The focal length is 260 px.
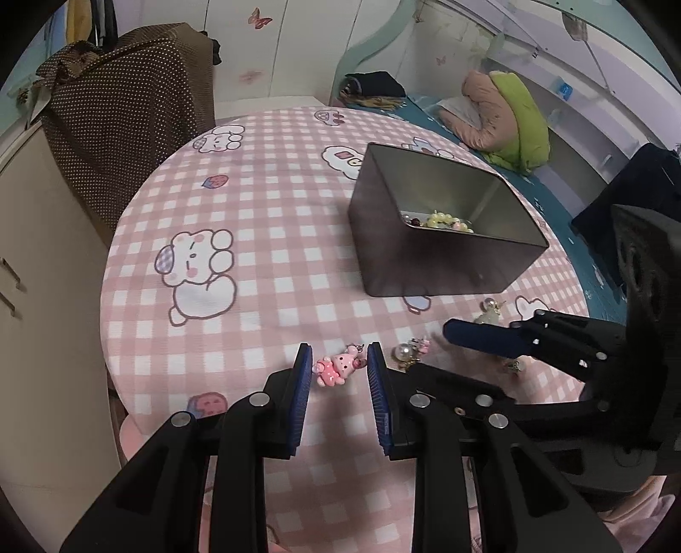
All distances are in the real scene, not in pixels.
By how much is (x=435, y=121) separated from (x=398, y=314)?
1.653 m

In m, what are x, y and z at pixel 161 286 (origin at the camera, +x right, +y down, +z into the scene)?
(-0.125, 0.001, 0.151)

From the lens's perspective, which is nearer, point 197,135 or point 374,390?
point 374,390

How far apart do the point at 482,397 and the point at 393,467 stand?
67mm

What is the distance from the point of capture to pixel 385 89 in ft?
3.768

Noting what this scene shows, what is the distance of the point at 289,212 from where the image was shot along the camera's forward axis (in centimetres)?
21.3

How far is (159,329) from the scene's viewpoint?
0.135m

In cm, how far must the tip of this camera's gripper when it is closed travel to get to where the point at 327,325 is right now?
3.7

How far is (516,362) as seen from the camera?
17.0 centimetres

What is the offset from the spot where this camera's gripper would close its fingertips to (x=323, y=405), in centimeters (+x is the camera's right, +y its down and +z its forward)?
(-1.0, 3.2, 0.6)

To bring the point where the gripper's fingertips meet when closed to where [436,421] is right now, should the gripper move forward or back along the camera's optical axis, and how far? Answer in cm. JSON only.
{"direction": "back", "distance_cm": 6.3}

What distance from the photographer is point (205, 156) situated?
0.791 feet

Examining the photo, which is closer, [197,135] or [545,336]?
[545,336]

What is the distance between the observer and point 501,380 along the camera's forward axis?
166mm

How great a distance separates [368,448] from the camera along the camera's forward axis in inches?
4.96

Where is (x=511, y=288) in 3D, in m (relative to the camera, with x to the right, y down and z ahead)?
(0.168, 0.003, 0.224)

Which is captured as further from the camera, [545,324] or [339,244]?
[339,244]

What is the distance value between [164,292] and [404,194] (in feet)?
0.692

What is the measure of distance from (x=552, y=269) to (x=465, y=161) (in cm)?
22.9

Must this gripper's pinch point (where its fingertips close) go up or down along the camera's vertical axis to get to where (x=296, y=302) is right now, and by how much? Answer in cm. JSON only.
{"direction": "up", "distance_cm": 2.4}

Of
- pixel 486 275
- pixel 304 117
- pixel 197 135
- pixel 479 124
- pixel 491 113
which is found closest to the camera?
pixel 486 275

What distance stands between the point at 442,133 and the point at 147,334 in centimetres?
157.0

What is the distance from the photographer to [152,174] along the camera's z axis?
21.2 cm

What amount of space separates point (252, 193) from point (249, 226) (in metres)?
0.044

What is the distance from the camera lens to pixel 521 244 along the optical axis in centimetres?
15.3

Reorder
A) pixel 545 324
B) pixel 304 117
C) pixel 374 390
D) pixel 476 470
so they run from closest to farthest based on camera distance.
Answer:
pixel 476 470
pixel 374 390
pixel 545 324
pixel 304 117

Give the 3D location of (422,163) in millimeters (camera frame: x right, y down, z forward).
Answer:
(66, -102, 196)
